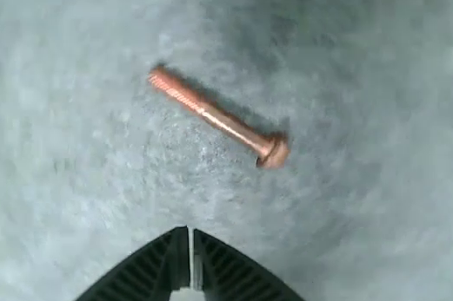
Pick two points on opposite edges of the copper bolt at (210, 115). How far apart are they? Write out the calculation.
Actual size ≈ 7.7 cm
Edges: (148, 81), (285, 157)
Size in pixels = sqrt((285 - 148)^2 + (157 - 81)^2) = 157 px
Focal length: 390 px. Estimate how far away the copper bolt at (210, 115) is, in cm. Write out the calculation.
Distance from the camera = focal length * actual size / size in pixels = 390 * 7.7 / 157 = 19.1 cm
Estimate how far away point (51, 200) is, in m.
0.209
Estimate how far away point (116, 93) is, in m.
0.187
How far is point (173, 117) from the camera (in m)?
0.192
